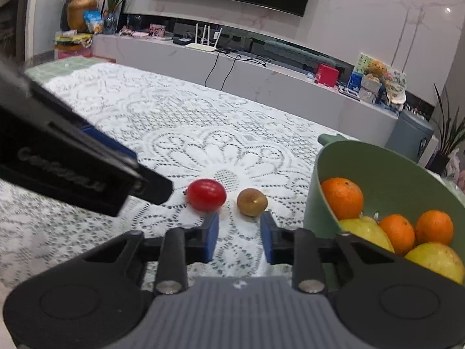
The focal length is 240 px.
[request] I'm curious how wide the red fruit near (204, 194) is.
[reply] 33 mm
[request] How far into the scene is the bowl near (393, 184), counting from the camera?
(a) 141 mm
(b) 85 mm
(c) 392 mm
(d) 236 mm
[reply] d
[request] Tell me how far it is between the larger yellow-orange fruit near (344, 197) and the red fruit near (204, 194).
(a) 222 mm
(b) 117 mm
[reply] b
